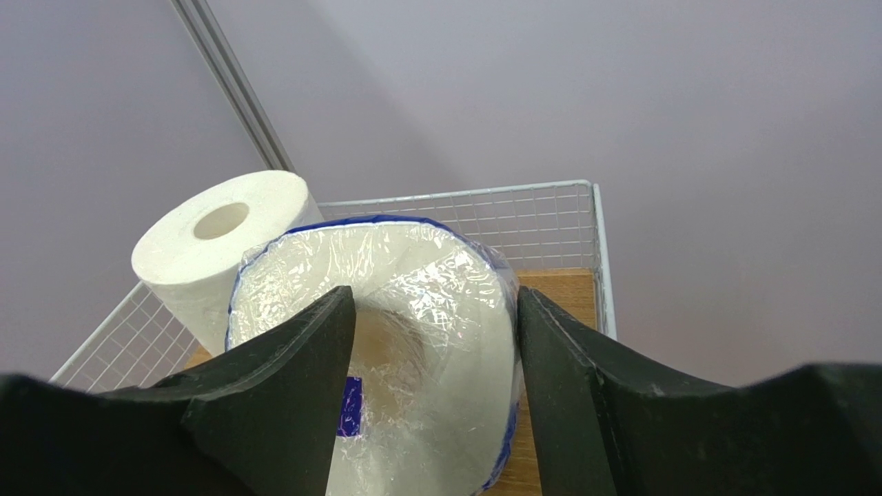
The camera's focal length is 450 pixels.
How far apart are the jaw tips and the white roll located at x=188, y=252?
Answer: 17.0 cm
